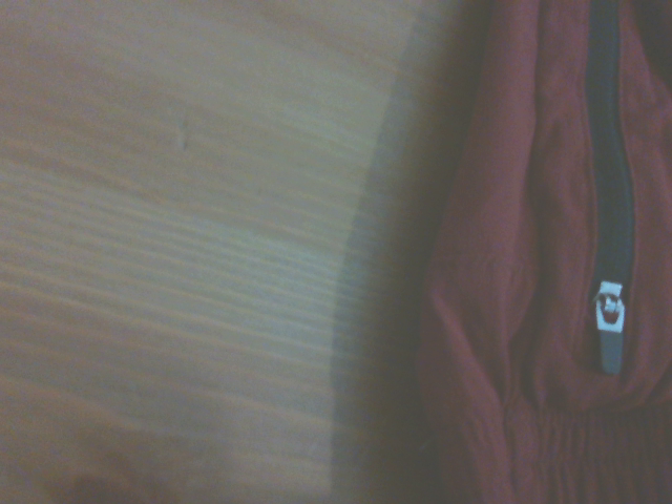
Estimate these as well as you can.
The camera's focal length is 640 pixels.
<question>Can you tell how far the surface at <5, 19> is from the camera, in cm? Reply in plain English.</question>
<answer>From the lens, the surface at <5, 19> is about 12.4 centimetres away.</answer>
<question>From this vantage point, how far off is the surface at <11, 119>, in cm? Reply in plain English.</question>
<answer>Along the camera's viewing axis, the surface at <11, 119> is 12.1 centimetres out.</answer>
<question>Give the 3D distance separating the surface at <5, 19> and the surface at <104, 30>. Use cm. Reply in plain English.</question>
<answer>As the crow flies, the surface at <5, 19> to the surface at <104, 30> is 1.8 centimetres.</answer>
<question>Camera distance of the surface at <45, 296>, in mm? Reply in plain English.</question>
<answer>The surface at <45, 296> has a depth from the camera of 118 millimetres.</answer>
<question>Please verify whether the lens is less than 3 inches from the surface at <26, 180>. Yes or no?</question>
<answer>no</answer>
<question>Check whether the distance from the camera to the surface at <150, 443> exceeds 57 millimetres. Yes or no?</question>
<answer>yes</answer>
